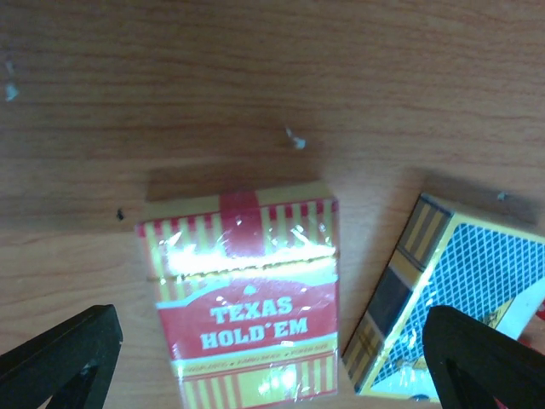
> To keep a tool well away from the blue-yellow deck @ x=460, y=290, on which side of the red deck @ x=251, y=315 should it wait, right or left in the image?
left
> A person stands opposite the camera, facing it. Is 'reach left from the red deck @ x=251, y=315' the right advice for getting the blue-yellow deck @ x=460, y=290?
yes
